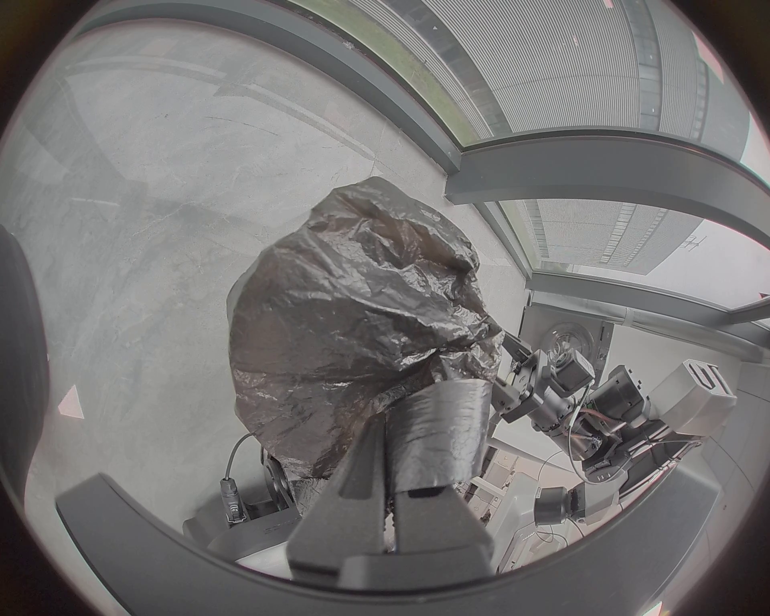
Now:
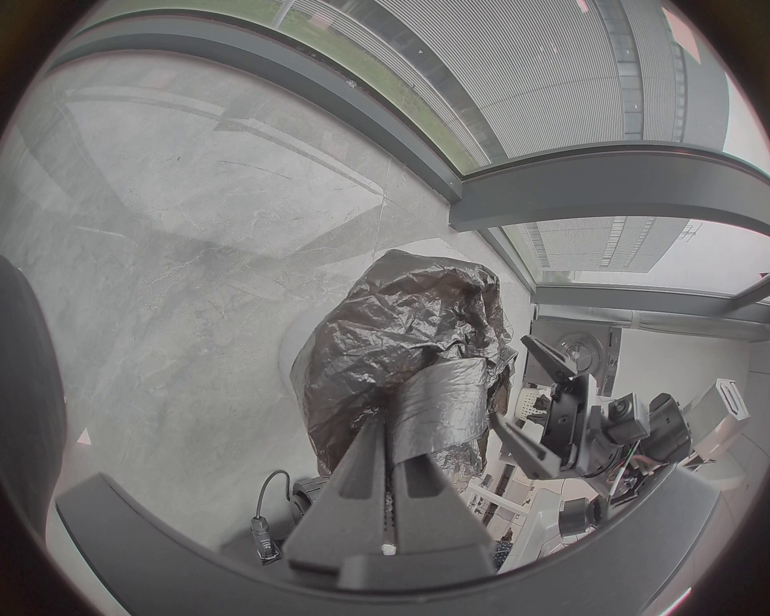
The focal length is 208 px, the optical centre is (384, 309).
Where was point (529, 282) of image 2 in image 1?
[525, 267]
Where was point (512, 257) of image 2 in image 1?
[510, 239]
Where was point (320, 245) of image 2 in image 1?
[303, 203]
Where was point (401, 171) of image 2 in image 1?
[397, 136]
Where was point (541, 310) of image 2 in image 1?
[535, 297]
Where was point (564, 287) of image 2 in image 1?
[559, 276]
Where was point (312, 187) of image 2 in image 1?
[298, 143]
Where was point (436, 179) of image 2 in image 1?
[433, 147]
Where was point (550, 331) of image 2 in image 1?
[542, 319]
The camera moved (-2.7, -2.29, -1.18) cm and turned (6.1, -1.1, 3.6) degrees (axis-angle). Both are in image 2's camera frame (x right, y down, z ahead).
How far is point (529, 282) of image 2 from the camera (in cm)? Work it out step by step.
Same point in image 1: (525, 267)
Lens distortion: too large to triangulate
Depth ≈ 120.7 cm
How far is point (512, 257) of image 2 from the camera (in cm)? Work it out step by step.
Same point in image 1: (510, 239)
Lens distortion: too large to triangulate
Depth ≈ 87.6 cm
